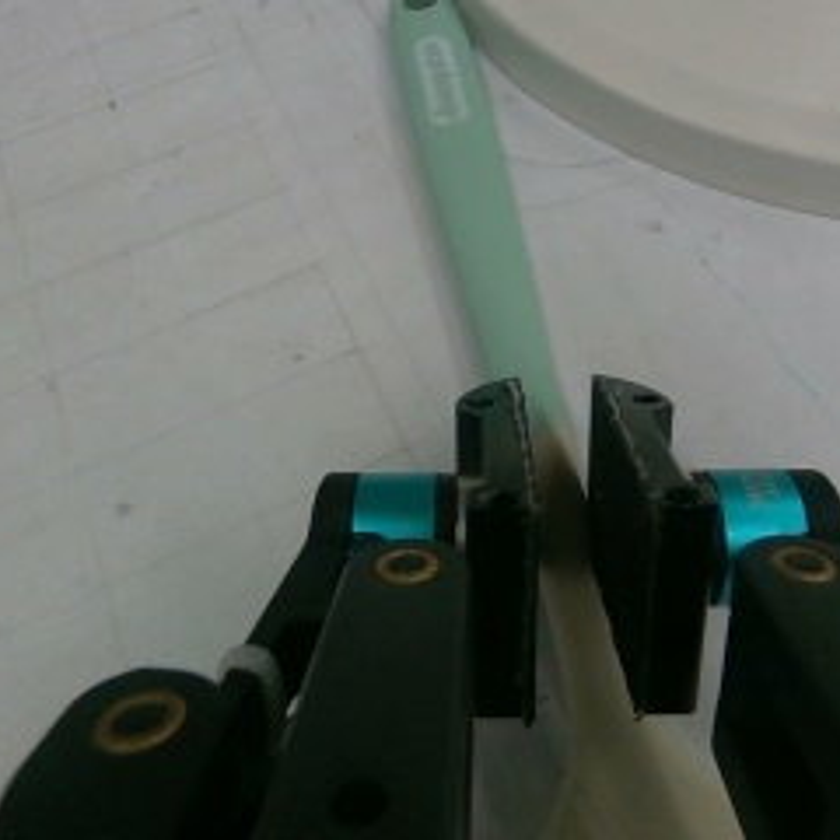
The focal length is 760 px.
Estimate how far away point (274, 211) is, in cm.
13.8
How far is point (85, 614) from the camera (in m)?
0.109
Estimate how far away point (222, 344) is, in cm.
12.7
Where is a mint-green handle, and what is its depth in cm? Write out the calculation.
Location: (449, 117)
Endpoints: (439, 228), (517, 207)
Size in the image = sqrt((517 - 439)^2 + (228 - 207)^2) = 81 px
Actual size ≈ 1.4 cm
Depth = focal length * actual size / size in the image = 760 * 1.4 / 81 = 13.1 cm
